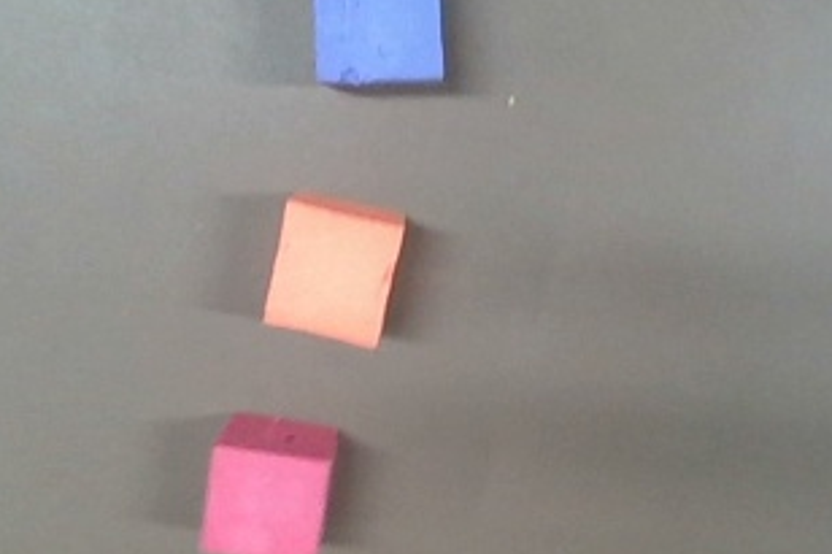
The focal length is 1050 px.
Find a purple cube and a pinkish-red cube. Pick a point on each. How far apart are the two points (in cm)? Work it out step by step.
Purple cube: pixel (376, 22), depth ≈ 50.5 cm
Pinkish-red cube: pixel (268, 490), depth ≈ 54.0 cm
Gap across the image ≈ 23.9 cm
Depth gap = 54.0 − 50.5 = 3.5 cm
Distance = √(gap across the image² + depth gap²) = √(23.9² + 3.5²) = 24.2 cm
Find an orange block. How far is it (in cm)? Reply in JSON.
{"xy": [336, 271], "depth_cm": 52.8}
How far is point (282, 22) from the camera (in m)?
0.56
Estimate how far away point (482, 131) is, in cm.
57.2
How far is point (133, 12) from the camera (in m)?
0.56
